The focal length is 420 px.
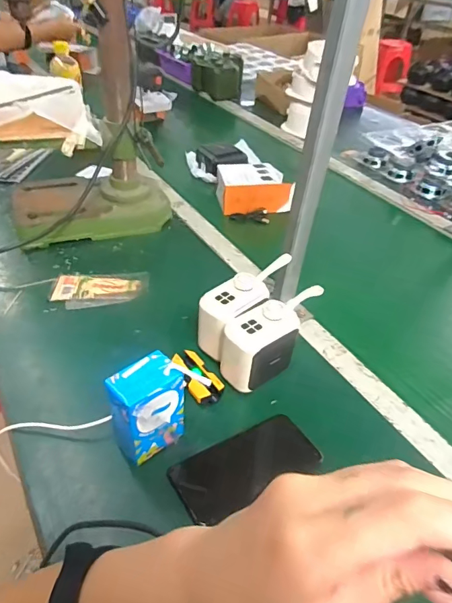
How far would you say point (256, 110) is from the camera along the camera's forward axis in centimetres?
154.0

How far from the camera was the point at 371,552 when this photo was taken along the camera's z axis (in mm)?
128

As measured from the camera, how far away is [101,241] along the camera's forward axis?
0.785 metres

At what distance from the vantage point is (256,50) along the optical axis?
2093 mm

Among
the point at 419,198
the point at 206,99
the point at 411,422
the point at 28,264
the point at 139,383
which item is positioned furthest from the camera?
the point at 206,99

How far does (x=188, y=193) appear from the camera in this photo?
0.958 meters

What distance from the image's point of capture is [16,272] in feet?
2.253

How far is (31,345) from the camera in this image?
1.834 feet

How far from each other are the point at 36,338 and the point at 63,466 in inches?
8.36

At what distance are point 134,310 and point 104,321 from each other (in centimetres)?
4.7

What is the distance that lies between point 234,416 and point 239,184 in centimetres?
51.2

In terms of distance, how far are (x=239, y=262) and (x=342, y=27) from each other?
0.377 meters

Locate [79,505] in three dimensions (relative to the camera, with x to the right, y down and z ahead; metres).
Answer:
(-0.148, 0.205, 0.400)

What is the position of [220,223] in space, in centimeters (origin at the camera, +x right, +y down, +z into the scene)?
(-1.3, -15.4, 89.6)

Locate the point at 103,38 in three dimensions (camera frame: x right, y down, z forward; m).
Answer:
(-0.189, -0.396, 0.694)

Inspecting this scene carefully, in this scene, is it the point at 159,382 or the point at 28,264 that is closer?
the point at 159,382

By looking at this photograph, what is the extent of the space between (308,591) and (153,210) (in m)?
0.771

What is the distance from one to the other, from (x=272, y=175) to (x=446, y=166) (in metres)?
0.403

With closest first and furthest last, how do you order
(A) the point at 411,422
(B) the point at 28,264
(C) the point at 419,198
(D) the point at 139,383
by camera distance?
(D) the point at 139,383
(A) the point at 411,422
(B) the point at 28,264
(C) the point at 419,198

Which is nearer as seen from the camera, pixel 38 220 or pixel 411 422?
pixel 411 422

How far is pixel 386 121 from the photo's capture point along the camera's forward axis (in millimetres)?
1408

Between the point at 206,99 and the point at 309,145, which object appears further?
the point at 206,99

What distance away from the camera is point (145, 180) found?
0.867 metres
